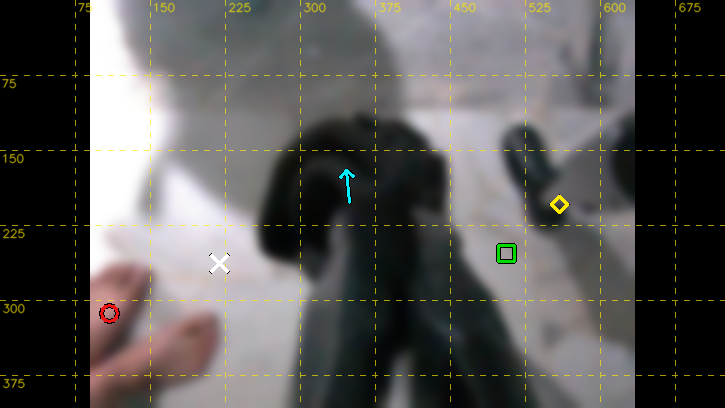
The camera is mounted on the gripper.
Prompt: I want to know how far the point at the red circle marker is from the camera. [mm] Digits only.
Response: 578

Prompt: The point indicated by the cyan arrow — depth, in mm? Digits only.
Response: 81

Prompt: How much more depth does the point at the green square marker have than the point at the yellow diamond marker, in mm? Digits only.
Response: 102

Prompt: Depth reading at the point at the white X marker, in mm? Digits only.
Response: 631

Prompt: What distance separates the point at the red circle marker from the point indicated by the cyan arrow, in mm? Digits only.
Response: 684

